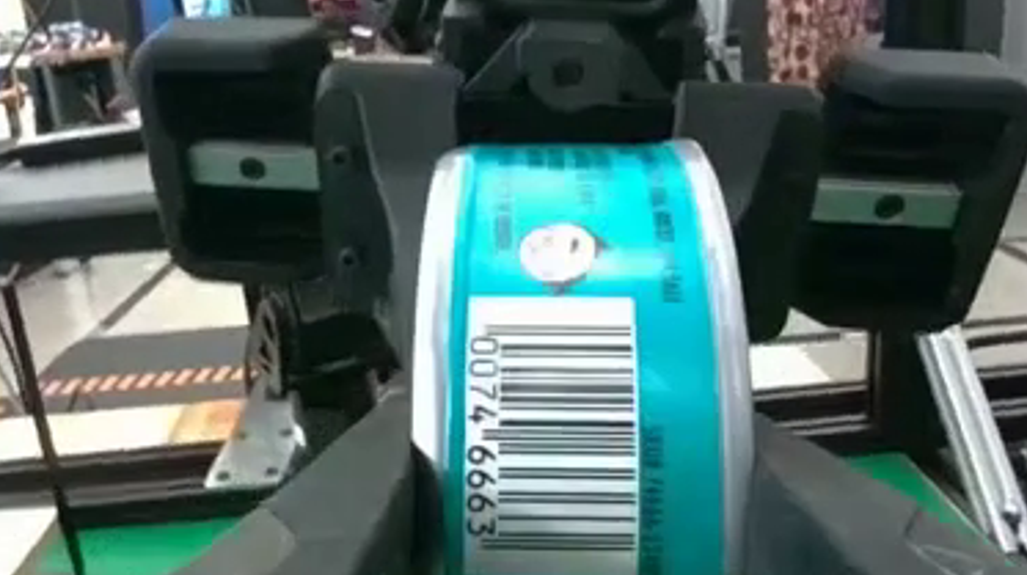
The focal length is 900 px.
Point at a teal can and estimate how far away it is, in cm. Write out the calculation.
Position in the image: (582, 370)
Edges: (425, 453), (750, 453)
Span in the image = 750 - 425 = 325 px
Physical span ≈ 3.3 cm
Depth = focal length · physical span / span in the image = 900 · 3.3 / 325 = 9.1 cm
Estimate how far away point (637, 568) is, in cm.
8.7
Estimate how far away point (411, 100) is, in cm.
17.4
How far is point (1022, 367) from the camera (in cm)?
61.1
